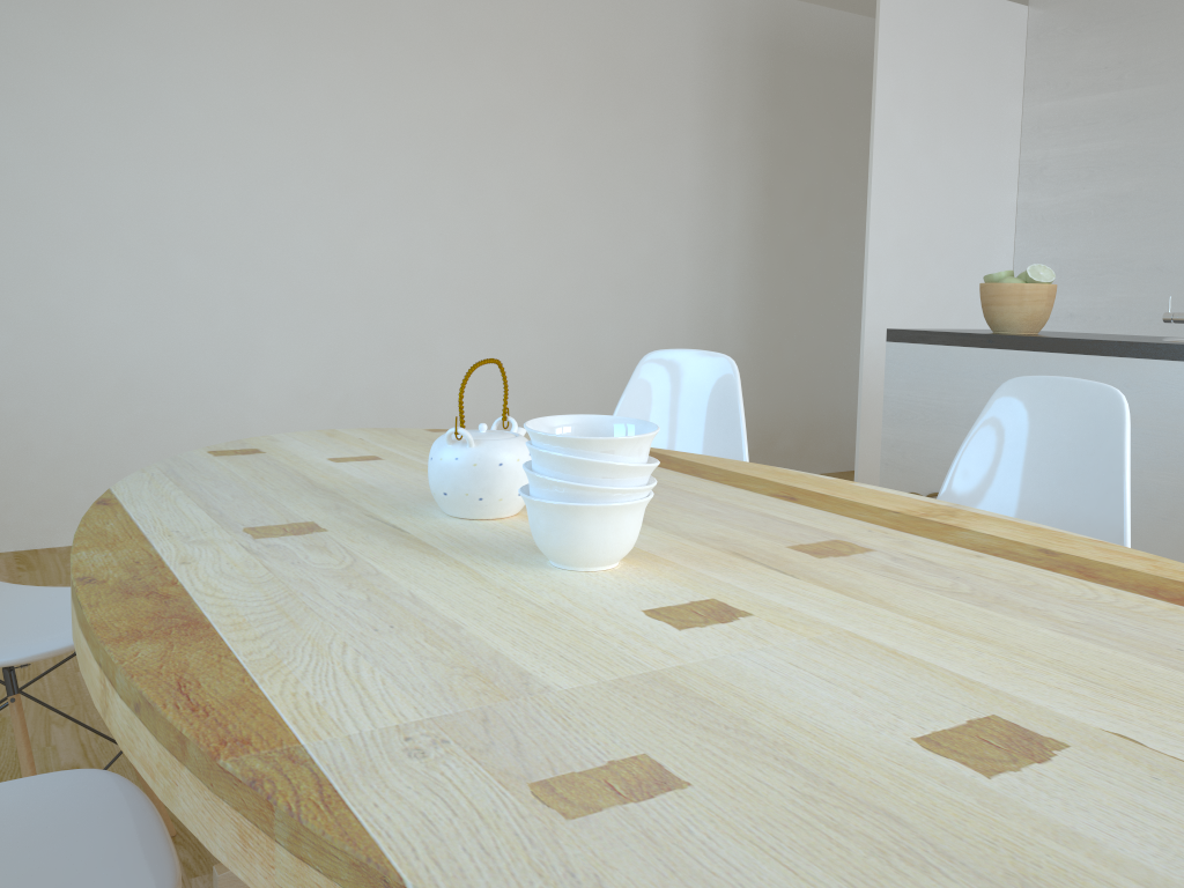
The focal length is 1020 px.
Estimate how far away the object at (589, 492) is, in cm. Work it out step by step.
Edges: (523, 467), (655, 485)
Actual span ≈ 15.0 cm
Span in the image = sqrt((655 - 523)^2 + (485 - 467)^2) = 133 px
Depth = focal length * actual span / span in the image = 1020 * 15.0 / 133 = 115.0 cm
